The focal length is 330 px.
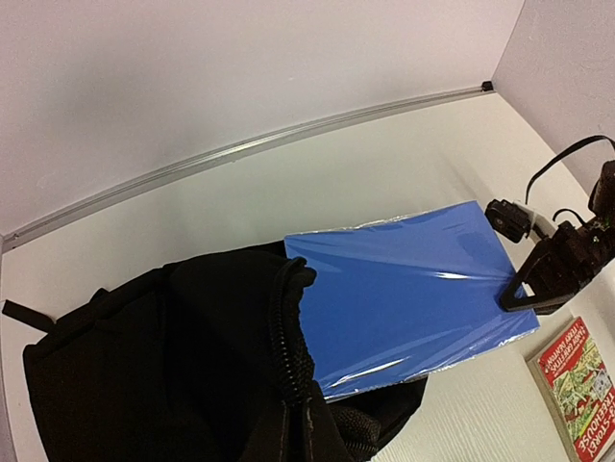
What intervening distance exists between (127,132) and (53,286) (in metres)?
0.27

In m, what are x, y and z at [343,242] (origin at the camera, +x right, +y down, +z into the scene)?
(0.044, 0.017, 0.321)

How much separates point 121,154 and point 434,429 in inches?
23.52

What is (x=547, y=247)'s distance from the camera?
0.26m

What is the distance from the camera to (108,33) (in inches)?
12.15

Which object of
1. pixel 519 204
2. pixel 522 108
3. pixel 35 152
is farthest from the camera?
pixel 522 108

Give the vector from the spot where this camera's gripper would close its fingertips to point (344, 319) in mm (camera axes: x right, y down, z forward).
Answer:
(39, 30, 183)

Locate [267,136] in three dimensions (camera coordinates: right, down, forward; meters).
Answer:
(-0.057, -0.158, 0.567)

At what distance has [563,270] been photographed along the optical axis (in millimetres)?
244

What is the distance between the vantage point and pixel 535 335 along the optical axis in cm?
36.6

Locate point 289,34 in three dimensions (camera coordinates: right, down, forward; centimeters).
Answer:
(-1.4, -27.6, 42.0)

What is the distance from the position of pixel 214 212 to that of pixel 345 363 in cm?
30.5

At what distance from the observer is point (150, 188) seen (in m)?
0.50

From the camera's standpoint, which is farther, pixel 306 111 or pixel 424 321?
pixel 306 111

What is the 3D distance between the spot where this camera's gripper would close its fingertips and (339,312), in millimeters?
191

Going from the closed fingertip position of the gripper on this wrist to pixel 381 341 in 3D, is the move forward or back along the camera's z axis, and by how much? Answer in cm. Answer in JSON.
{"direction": "forward", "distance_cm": 16.8}

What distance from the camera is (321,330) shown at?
0.27 m

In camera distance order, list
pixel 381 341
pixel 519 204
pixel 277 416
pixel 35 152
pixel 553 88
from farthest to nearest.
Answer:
1. pixel 553 88
2. pixel 35 152
3. pixel 519 204
4. pixel 381 341
5. pixel 277 416

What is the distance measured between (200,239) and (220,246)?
3.4cm

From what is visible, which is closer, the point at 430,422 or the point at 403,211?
the point at 430,422

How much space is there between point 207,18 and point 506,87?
2.252 feet

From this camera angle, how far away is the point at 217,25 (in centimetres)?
36.8

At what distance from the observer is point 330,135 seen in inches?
21.85

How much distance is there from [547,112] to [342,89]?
47.3cm

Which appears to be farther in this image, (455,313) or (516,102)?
(516,102)

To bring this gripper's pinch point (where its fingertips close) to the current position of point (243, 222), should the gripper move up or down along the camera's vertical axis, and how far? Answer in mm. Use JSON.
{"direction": "up", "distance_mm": 55}

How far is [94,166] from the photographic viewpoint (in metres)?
0.46
